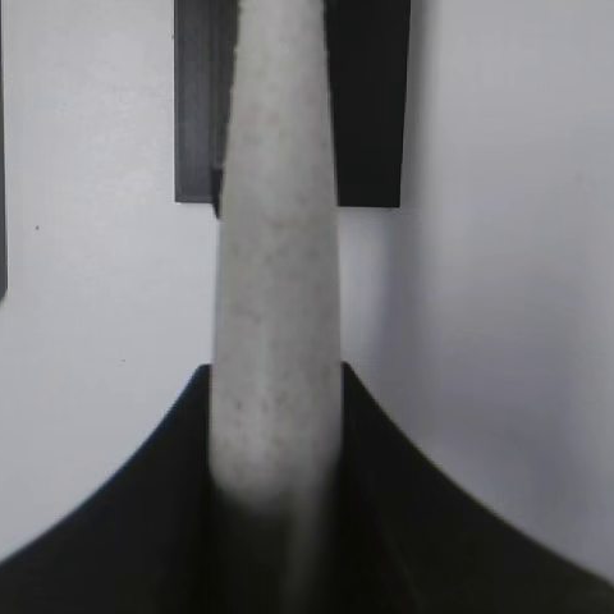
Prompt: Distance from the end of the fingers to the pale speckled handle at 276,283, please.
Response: 45 mm

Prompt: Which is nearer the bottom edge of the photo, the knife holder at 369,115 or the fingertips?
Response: the fingertips

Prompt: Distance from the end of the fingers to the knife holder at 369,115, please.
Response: 125 mm

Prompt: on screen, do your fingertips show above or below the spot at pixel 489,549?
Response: above

